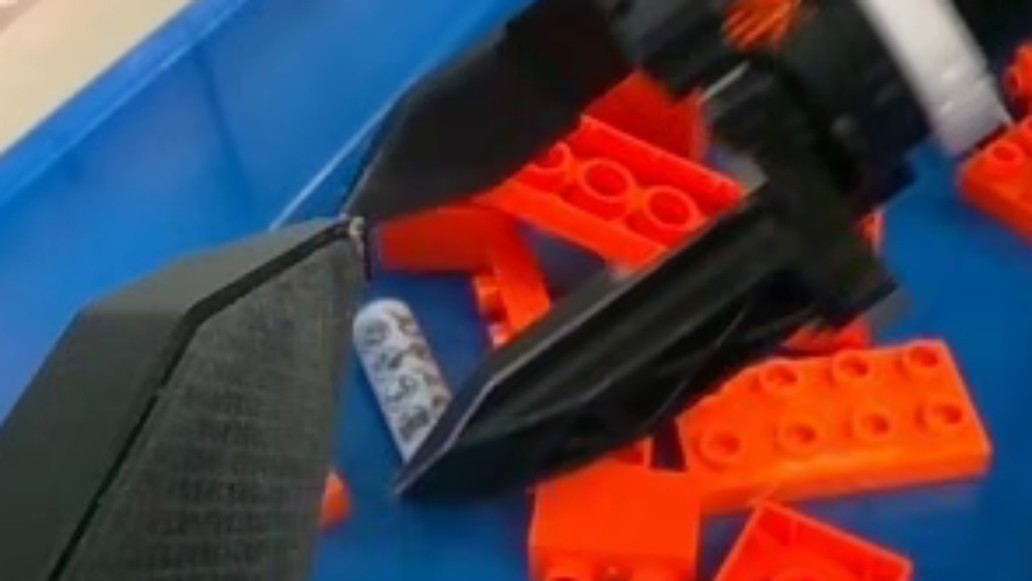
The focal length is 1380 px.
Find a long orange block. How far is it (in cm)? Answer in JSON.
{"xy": [799, 428], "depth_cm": 25.5}
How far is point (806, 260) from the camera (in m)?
0.215
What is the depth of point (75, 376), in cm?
7.1
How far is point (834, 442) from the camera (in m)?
0.255
